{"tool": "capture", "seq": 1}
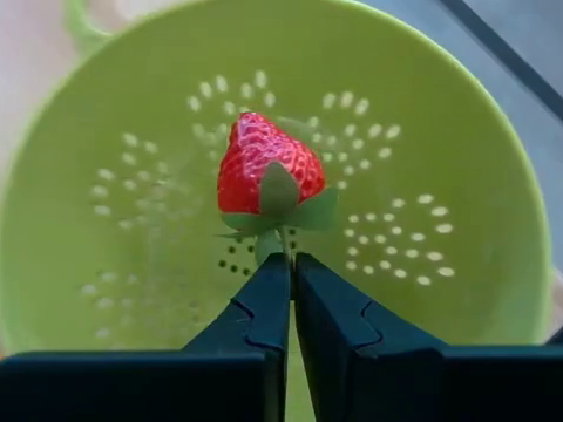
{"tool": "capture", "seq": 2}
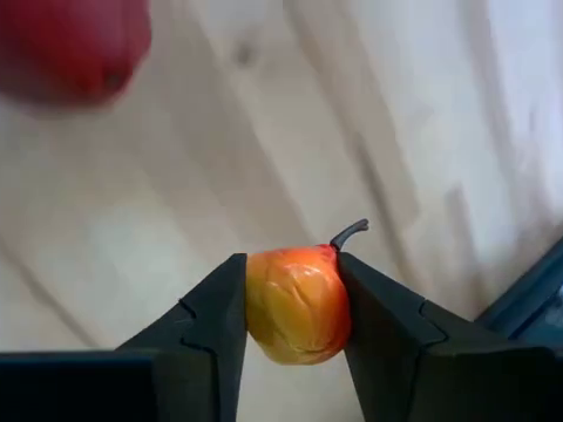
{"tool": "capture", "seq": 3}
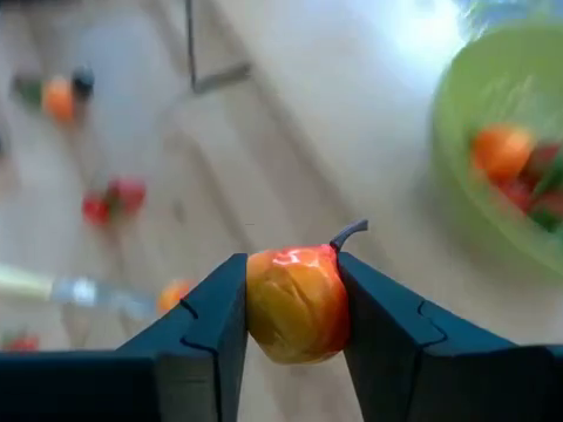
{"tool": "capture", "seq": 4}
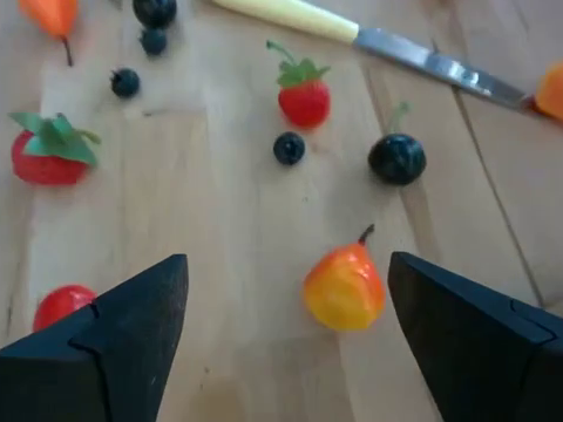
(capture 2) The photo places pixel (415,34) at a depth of 16.9cm.
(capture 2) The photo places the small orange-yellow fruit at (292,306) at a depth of 8.5cm.
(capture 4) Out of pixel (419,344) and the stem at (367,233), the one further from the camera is the stem at (367,233).
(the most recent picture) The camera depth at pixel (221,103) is 20.2cm.
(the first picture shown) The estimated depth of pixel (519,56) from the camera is 144.2cm.
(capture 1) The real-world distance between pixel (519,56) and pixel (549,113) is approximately 23.9cm.
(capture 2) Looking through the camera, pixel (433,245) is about 21.1cm away.
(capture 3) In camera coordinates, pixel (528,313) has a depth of 21.1cm.
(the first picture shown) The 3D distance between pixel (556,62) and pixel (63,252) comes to 180.5cm.
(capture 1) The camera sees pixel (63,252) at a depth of 11.4cm.
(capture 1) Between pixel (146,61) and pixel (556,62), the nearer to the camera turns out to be pixel (146,61).
